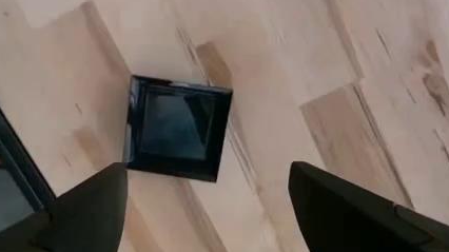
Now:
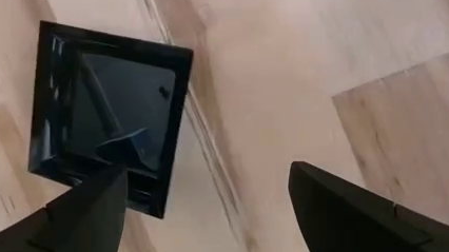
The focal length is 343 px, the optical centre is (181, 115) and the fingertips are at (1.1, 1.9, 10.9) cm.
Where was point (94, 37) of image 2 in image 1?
[168, 84]
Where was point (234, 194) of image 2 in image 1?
[248, 162]
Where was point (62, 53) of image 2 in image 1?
[144, 94]
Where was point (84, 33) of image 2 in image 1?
[162, 82]
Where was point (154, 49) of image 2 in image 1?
[208, 88]
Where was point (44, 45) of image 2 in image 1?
[134, 91]
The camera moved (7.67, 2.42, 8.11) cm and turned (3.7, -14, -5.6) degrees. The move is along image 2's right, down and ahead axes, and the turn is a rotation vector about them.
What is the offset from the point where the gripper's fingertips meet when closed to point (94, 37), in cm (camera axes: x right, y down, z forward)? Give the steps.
Match in image 1: (168, 84)
Lens distortion: small
Without the rotation = (168, 84) rotated by (-3.7, 14, 5.6) degrees = (255, 109)
Parallax in x = 255 - 94 = 161 px
Pixels from centre = 255 - 181 = 74 px
Depth = (focal length * move right - pixels from centre * move ahead) / parallax = (343 * 7.67 - 74 * 8.11) / 161 = (2630.81 - 600.14) / 161 = 2030.67 / 161 = 12.6 cm
Right of the camera = (x - centre x) * depth / focal length = (94 - 181) * 12.6 / 343 = -3.2 cm
Down from the camera = (y - centre y) * depth / focal length = (37 - 115) * 12.6 / 343 = -2.9 cm
From the fingertips = (right, down, depth) - fingertips = (-3.2, -2.9, 12.6) - (1.1, 1.9, 10.9) = (-4.3, -4.8, 1.7) cm
Between the fingers? no
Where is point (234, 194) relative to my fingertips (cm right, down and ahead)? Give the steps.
Match in image 1: (248, 162)
Lens distortion: small
Without the rotation = (248, 162) rotated by (-3.7, 14, 5.6) degrees = (336, 201)
Parallax in x = 336 - 234 = 102 px
Pixels from centre = 336 - 181 = 155 px
Depth = (focal length * move right - pixels from centre * move ahead) / parallax = (343 * 7.67 - 155 * 8.11) / 102 = (2630.81 - 1257.05) / 102 = 1373.76 / 102 = 13.5 cm
Right of the camera = (x - centre x) * depth / focal length = (234 - 181) * 13.5 / 343 = 2.1 cm
Down from the camera = (y - centre y) * depth / focal length = (194 - 115) * 13.5 / 343 = 3.1 cm
From the fingertips = (right, down, depth) - fingertips = (2.1, 3.1, 13.5) - (1.1, 1.9, 10.9) = (1.0, 1.2, 2.6) cm
Between the fingers? no
